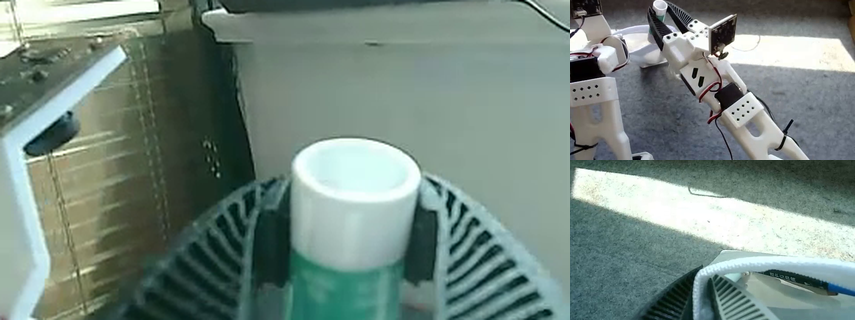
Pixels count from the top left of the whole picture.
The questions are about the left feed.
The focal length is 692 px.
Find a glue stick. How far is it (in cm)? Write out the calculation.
Pixel: (342, 305)
Endpoints: (290, 280), (399, 286)
Apparent size = sqrt((399 - 290)^2 + (286 - 280)^2) = 109 px
Physical size: about 1.8 cm
Depth = focal length * physical size / apparent size = 692 * 1.8 / 109 = 11.4 cm
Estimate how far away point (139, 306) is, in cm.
8.8
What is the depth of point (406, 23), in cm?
46.7
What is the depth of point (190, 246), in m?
0.101
